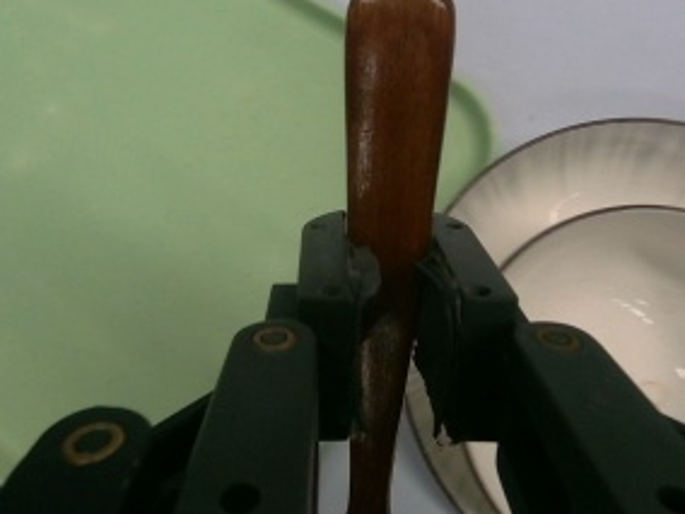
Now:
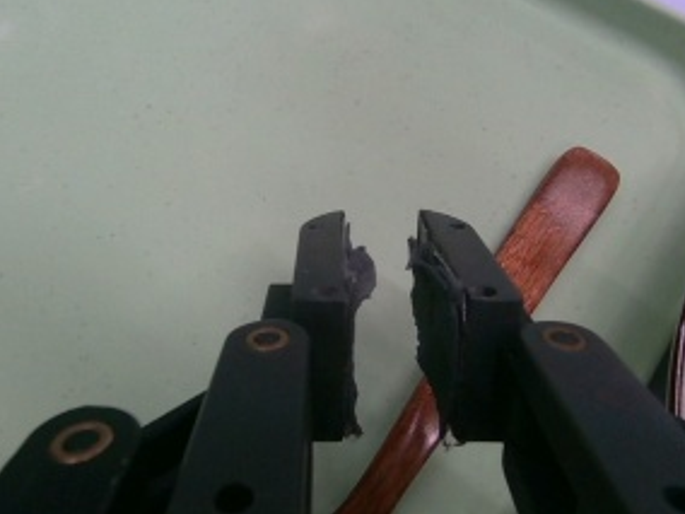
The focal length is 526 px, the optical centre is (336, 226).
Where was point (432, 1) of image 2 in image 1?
[315, 65]
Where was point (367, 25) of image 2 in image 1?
[275, 87]
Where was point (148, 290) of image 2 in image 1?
[167, 265]
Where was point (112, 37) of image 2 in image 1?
[120, 108]
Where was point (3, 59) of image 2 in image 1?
[59, 128]
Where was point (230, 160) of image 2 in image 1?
[202, 186]
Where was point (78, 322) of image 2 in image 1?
[134, 284]
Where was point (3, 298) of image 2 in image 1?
[93, 274]
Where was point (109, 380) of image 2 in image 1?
[155, 313]
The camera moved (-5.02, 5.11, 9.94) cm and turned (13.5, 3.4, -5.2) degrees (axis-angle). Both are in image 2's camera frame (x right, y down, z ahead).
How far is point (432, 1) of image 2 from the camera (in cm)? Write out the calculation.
Match in image 1: (315, 65)
Lens distortion: small
With the camera's turn undone = (315, 65) rotated by (-13.5, -3.4, 5.2) degrees = (294, 191)
Parallax in y = 191 - 1 = 190 px
Pixels from centre = 191 - 226 = -35 px
Depth = (focal length · move down - pixels from centre · move ahead) / parallax = (526 · 5.11 - (-35) · 9.94) / 190 = (2687.86 - (-347.9)) / 190 = 3035.76 / 190 = 16.0 cm
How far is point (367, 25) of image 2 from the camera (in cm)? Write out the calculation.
Match in image 1: (275, 87)
Lens distortion: small
With the camera's turn undone = (275, 87) rotated by (-13.5, -3.4, 5.2) degrees = (253, 207)
Parallax in y = 207 - 25 = 182 px
Pixels from centre = 207 - 226 = -19 px
Depth = (focal length · move down - pixels from centre · move ahead) / parallax = (526 · 5.11 - (-19) · 9.94) / 182 = (2687.86 - (-188.86)) / 182 = 2876.72 / 182 = 15.8 cm
